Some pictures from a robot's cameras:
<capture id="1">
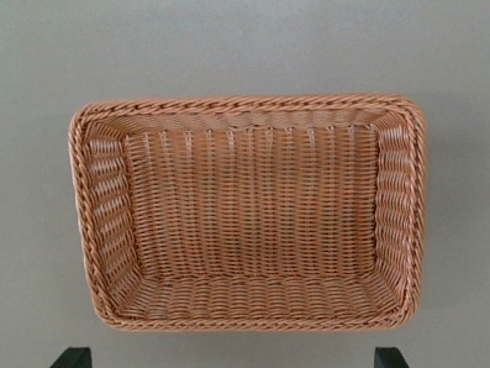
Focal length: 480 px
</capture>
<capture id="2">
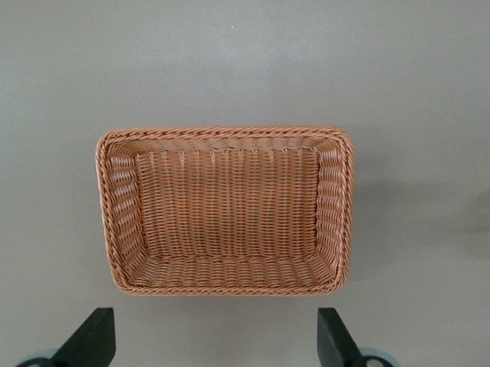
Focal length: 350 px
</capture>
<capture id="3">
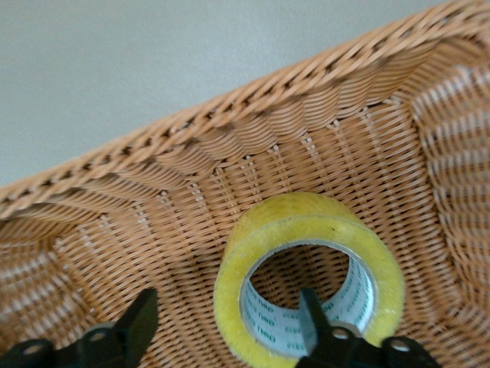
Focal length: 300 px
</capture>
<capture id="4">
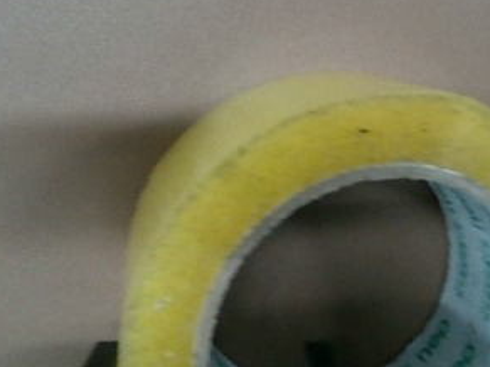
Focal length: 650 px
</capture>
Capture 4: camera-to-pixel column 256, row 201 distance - 12.4 cm
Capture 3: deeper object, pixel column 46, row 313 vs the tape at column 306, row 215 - pixel column 46, row 313
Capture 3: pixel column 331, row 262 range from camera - 21.9 cm
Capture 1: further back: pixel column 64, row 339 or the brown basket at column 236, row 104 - pixel column 64, row 339
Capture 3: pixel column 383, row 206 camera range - 20.8 cm
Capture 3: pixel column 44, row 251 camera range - 21.4 cm
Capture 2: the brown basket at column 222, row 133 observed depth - 44.7 cm
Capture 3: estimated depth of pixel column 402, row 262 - 21.8 cm
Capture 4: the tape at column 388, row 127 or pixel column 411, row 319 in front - the tape at column 388, row 127
